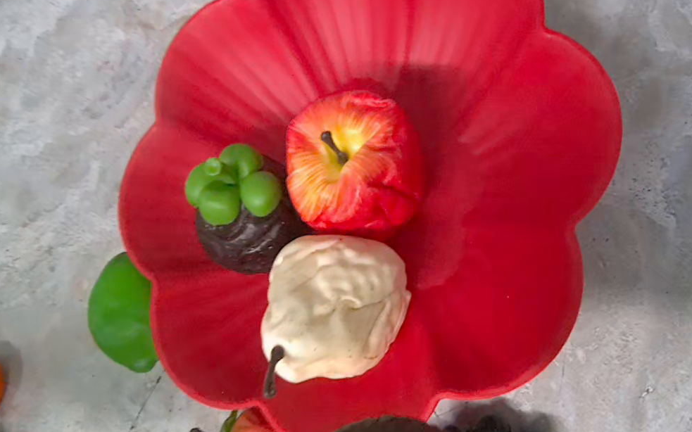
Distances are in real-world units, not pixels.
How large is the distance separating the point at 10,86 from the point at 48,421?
25.3 cm

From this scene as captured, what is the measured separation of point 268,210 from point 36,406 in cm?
23.5

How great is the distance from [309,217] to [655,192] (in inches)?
6.70

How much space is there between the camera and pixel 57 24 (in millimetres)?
409

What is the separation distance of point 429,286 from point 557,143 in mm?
92

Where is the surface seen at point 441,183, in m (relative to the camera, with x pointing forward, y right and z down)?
(0.264, 0.055, -0.016)

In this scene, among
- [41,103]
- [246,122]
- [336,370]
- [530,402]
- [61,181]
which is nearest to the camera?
[336,370]

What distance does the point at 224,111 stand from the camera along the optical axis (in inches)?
11.81

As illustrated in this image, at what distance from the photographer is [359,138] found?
217mm

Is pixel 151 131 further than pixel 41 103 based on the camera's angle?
No

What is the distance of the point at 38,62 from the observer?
16.03 inches

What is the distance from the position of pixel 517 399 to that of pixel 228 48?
0.244m

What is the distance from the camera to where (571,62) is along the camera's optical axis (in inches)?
8.21

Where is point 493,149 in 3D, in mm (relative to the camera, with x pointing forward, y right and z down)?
(252, 80, -32)

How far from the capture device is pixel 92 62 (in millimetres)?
386

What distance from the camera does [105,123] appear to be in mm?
368

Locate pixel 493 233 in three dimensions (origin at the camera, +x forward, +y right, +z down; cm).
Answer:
(24.0, 7.7, 0.9)

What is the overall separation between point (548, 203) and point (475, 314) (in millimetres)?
59

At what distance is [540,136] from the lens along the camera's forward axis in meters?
0.227

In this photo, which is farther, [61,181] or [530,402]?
[61,181]

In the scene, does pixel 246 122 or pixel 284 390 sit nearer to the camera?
pixel 284 390

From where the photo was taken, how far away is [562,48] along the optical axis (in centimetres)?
21.1

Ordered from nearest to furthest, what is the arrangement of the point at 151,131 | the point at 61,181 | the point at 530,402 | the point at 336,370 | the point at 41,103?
the point at 336,370 < the point at 530,402 < the point at 151,131 < the point at 61,181 < the point at 41,103
